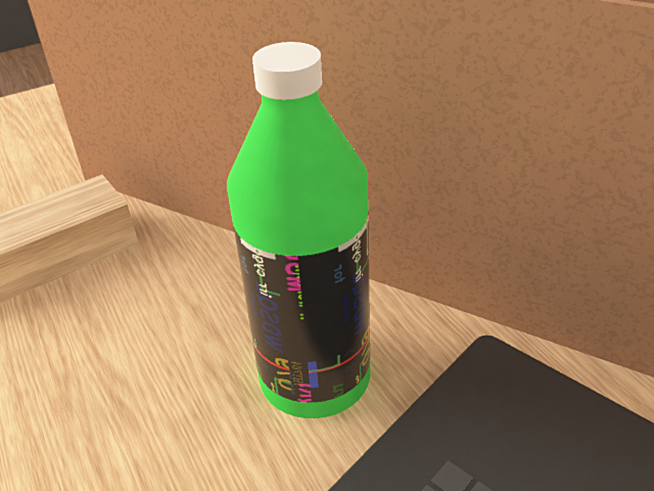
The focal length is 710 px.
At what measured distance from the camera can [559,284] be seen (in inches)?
16.90

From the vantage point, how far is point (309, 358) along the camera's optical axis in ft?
1.272

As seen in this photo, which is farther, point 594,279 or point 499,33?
point 594,279

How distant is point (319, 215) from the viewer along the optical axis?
12.95 inches

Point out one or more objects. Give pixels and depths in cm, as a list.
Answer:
- bottle (302, 240): 33.6 cm
- block (32, 243): 50.3 cm

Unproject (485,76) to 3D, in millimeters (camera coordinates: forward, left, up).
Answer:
(374, -83, 89)

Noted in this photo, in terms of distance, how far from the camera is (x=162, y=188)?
57.7 cm

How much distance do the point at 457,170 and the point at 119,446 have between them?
0.832ft

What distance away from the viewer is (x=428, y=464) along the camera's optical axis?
38.1 centimetres

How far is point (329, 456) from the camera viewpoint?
40.1 centimetres

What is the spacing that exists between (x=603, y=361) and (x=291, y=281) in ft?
0.713

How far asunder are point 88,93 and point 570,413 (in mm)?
415

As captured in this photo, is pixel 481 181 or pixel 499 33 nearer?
pixel 499 33

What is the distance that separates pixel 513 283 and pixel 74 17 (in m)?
0.358

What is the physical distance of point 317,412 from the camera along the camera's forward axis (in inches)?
16.47

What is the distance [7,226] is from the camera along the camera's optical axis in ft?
1.700

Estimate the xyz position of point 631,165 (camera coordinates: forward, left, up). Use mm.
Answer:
(362, -154, 41)
